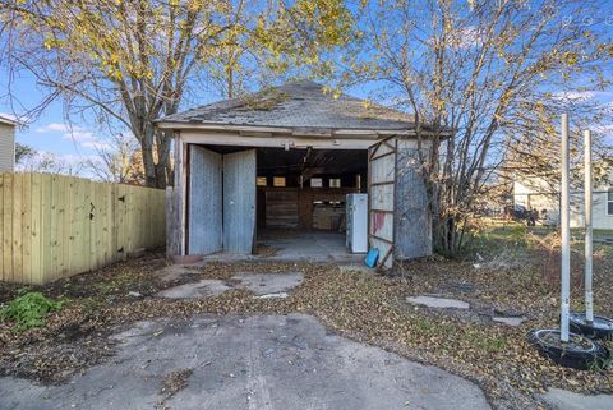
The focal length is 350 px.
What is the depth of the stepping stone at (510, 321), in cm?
383.8
